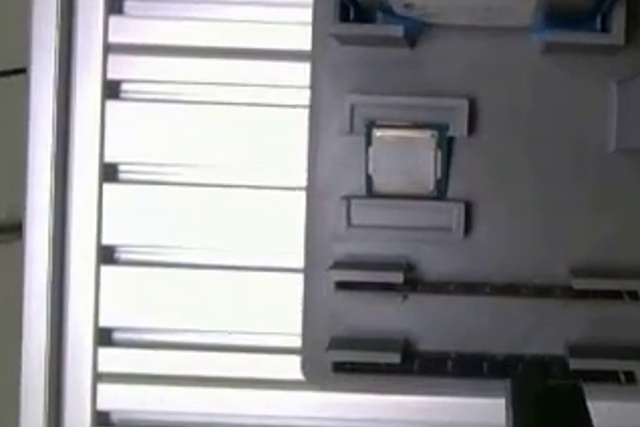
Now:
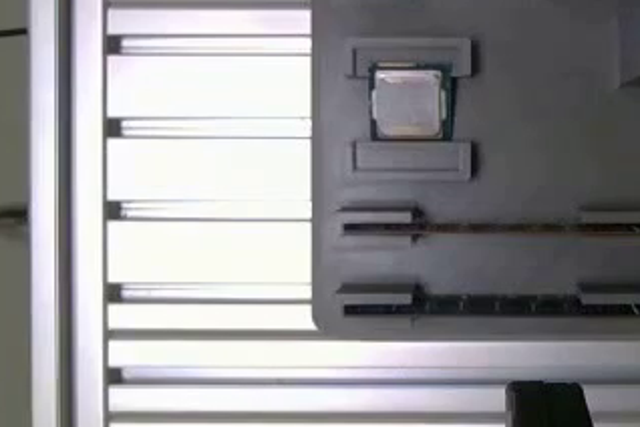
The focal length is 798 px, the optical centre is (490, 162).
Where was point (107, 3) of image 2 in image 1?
[108, 48]
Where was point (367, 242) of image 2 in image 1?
[358, 297]
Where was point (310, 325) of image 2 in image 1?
[299, 375]
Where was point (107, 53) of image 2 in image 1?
[106, 98]
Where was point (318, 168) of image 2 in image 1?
[313, 221]
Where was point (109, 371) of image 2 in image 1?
[97, 414]
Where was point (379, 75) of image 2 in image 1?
[376, 133]
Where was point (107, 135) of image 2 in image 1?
[103, 180]
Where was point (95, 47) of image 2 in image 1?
[94, 95]
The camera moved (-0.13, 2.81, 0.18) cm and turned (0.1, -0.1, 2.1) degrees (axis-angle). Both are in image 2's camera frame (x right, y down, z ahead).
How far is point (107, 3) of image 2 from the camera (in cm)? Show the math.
In image 1: (108, 48)
Lens distortion: small
With the camera's turn undone = (108, 48) rotated by (-0.1, 0.1, -2.1) degrees = (106, 64)
Shift in y = 64 - 3 = 61 px
Pixels from centre = 64 - 162 = -98 px
Depth = (focal length * move down - pixels from centre * move ahead) / shift = (798 * 2.81 - (-98) * 0.18) / 61 = (2242.38 - (-17.64)) / 61 = 2260.02 / 61 = 37.0 cm
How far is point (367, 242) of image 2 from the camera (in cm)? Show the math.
In image 1: (358, 297)
Lens distortion: small
With the camera's turn undone = (358, 297) rotated by (-0.1, 0.1, -2.1) degrees = (364, 303)
Shift in y = 303 - 242 = 61 px
Pixels from centre = 303 - 162 = 141 px
Depth = (focal length * move down - pixels from centre * move ahead) / shift = (798 * 2.81 - 141 * 0.18) / 61 = (2242.38 - 25.38) / 61 = 2217 / 61 = 36.3 cm
